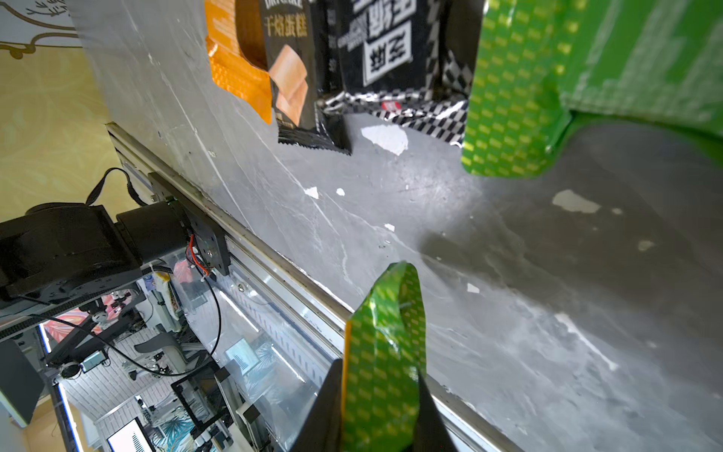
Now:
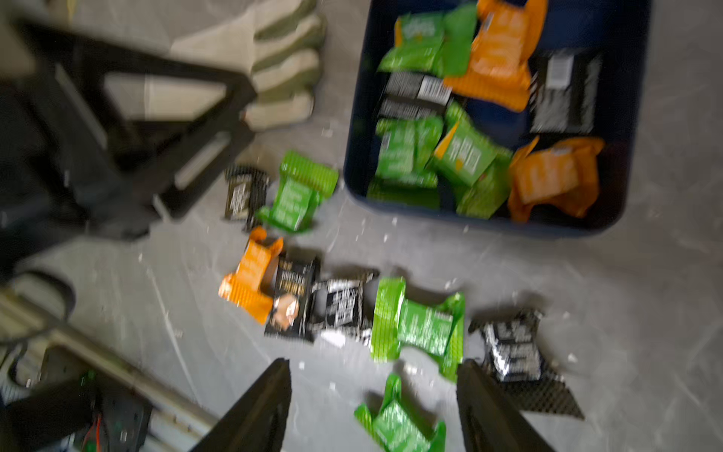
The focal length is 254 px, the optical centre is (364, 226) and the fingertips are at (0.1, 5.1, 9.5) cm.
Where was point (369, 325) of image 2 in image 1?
[463, 85]
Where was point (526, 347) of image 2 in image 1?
out of view
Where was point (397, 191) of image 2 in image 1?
out of view
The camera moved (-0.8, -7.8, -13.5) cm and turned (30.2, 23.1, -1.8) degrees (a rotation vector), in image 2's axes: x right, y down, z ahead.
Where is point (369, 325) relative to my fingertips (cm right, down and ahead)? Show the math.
Match in image 1: (463, 85)
Lens distortion: small, but non-square pixels can throw off triangulation
Depth by eye ≈ 22.8 cm
Right of the camera ≈ 0.4 cm
Down from the camera ≈ 8.3 cm
Offset = (right, down, depth) - fingertips = (0.4, 8.3, 22.8) - (0.1, 5.1, 9.5) = (0.3, 3.2, 13.3) cm
Is that point where the fingertips would close? no
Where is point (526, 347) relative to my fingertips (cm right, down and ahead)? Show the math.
Match in image 1: out of view, so can't triangulate
Depth by eye ≈ 19.3 cm
Right of the camera ≈ 12.3 cm
Down from the camera ≈ 8.6 cm
Offset = (right, down, depth) - fingertips = (12.3, 8.6, 19.3) - (0.1, 5.1, 9.5) = (12.2, 3.5, 9.8) cm
Is that point where the fingertips would close? no
